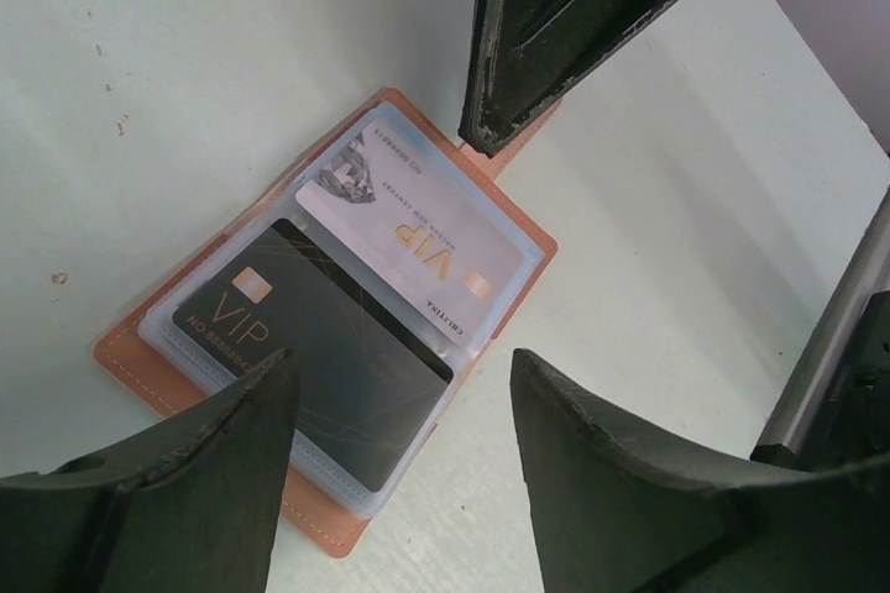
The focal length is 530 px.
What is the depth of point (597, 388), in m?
0.24
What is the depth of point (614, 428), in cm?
8.9
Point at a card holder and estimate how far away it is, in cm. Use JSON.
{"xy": [127, 355], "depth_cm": 16.3}
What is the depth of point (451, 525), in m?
0.19
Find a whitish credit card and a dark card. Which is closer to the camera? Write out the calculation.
Whitish credit card: at (401, 213), depth: about 20.8 cm
Dark card: at (281, 302), depth: about 17.7 cm
Compare the depths: 17.7 < 20.8
Answer: dark card
